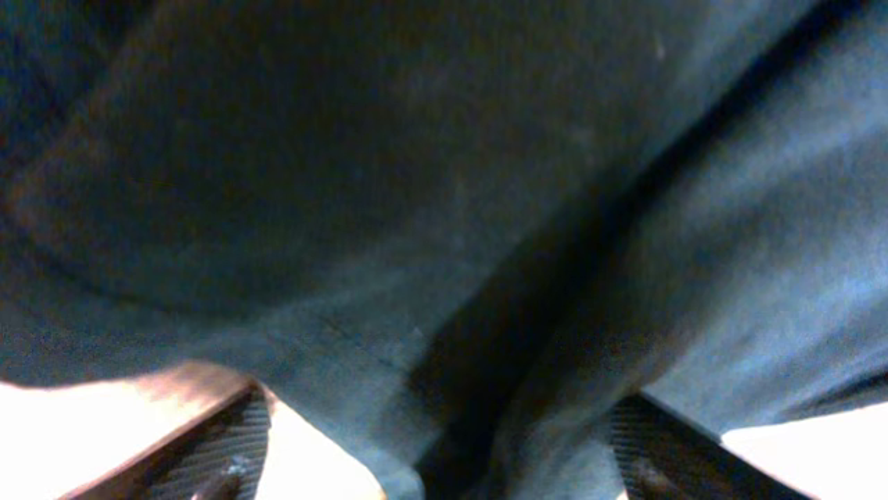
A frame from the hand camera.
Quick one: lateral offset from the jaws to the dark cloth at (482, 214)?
right 0.3 in
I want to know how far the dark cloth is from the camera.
about 3.3 in
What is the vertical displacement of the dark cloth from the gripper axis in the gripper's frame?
up 1.7 in
